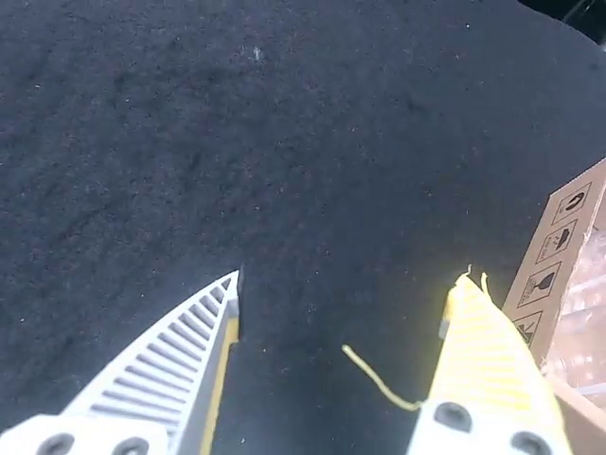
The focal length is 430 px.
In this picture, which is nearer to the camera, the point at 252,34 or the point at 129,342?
the point at 129,342

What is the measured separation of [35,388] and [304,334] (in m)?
0.11

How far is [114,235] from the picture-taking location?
7.97 inches

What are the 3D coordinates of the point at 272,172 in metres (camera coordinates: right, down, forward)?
(-0.011, -0.026, 0.235)

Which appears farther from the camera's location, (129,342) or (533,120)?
(533,120)

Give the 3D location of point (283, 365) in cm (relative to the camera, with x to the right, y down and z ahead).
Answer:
(-0.4, 6.5, 19.5)

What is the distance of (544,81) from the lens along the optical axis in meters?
0.33

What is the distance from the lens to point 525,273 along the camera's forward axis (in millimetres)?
245

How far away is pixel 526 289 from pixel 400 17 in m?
0.21

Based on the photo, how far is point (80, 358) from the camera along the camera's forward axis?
0.587ft

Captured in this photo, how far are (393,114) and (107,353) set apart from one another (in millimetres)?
208

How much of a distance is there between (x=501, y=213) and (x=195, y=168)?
0.591 ft

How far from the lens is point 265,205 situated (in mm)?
226

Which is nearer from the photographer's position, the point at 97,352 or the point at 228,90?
the point at 97,352

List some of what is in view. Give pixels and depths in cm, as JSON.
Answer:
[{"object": "box", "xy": [563, 248], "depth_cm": 22.4}]

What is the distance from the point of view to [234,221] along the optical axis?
21.9 cm

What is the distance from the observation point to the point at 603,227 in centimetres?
26.2

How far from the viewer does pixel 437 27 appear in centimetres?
32.1
